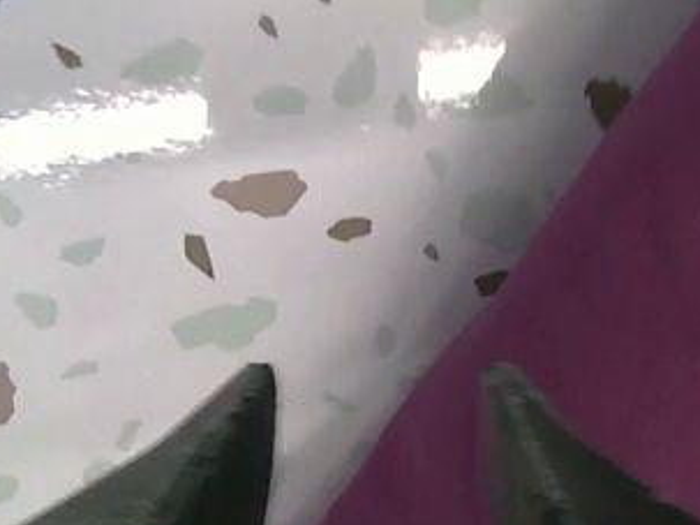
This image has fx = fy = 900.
Estimate how far from the lens the point at (283, 239) is. No need to be exact.
=> 0.21 m
distance from camera to the point at (407, 283)? No need to be exact.
=> 0.22 m
The point at (366, 156) — depth? No need to be exact.
=> 0.20 m
At what distance from the camera does the point at (132, 315) appear? No need to be exact.
=> 0.22 m
How far are the point at (407, 283) and the point at (132, 315) from each other? No need to be exact.
=> 0.07 m
